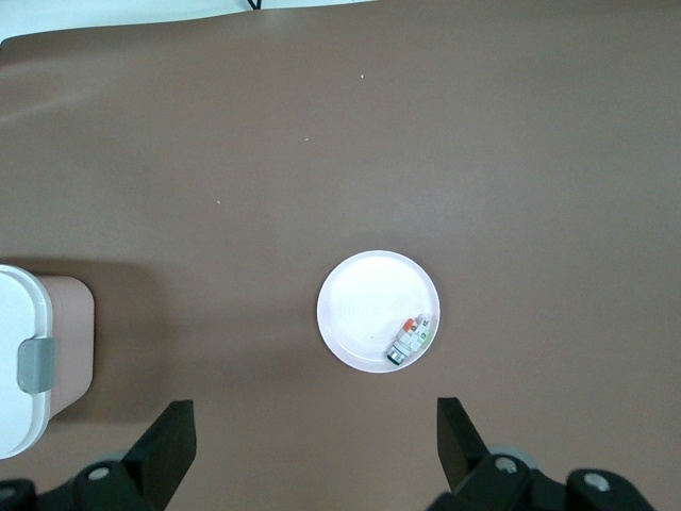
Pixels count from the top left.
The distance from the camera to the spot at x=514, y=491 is 9.4 centimetres.
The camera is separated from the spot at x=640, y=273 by 62.1 centimetres.
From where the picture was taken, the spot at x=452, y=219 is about 62.8 centimetres away.
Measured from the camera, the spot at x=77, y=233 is 64.5 centimetres away.
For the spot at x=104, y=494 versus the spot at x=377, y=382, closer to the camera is the spot at x=104, y=494.
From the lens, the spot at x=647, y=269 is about 62.0 centimetres away.
